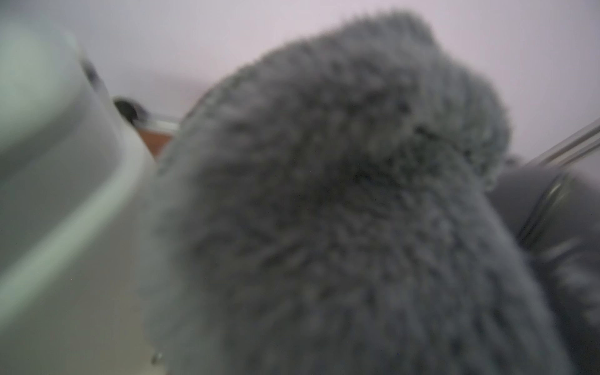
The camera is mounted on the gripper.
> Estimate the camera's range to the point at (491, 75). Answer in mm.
About 266 mm
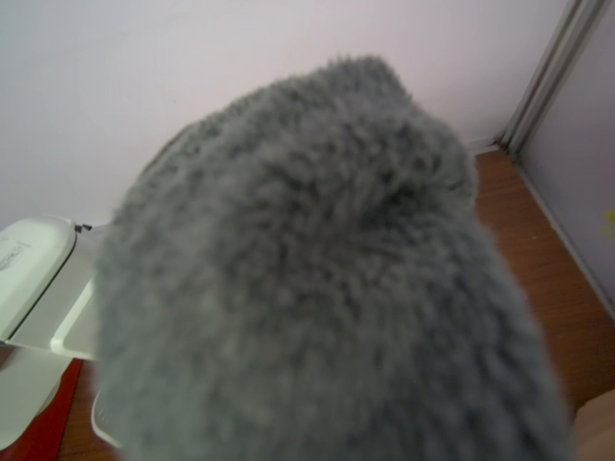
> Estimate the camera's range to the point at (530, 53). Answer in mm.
About 341 mm
